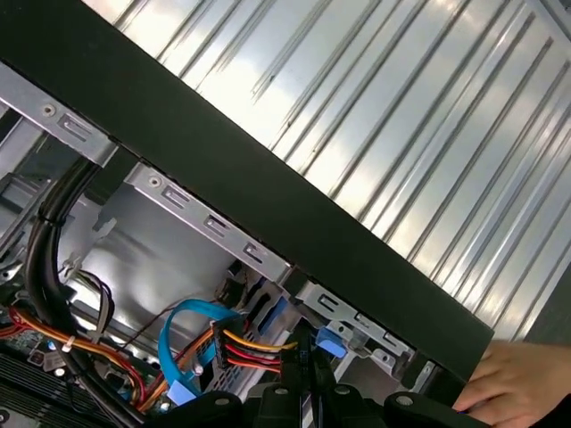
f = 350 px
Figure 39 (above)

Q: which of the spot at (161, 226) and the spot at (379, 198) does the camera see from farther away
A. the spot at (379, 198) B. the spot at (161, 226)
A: A
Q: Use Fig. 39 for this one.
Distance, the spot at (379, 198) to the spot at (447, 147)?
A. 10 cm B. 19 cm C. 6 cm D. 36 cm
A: A
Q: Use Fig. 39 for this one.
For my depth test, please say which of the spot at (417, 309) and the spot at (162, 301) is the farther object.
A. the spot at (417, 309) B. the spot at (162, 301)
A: B
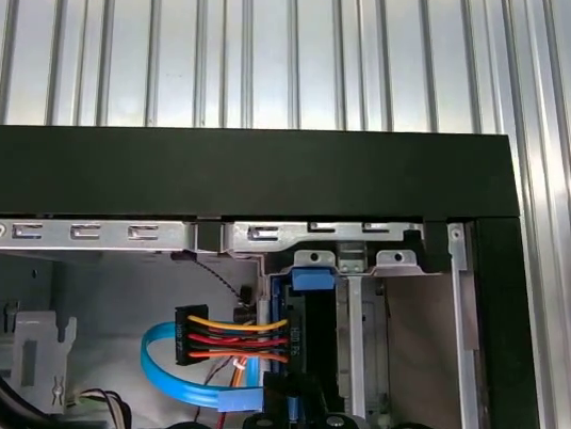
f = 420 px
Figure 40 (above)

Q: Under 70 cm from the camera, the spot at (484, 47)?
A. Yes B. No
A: A
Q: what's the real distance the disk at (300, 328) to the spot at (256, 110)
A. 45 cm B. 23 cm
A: B
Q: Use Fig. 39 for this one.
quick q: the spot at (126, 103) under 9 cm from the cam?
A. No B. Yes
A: A
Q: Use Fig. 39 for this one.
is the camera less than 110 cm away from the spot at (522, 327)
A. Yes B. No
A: A
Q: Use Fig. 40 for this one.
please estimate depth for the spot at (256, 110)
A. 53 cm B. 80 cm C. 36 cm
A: C
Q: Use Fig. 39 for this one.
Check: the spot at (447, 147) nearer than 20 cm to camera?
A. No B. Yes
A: A
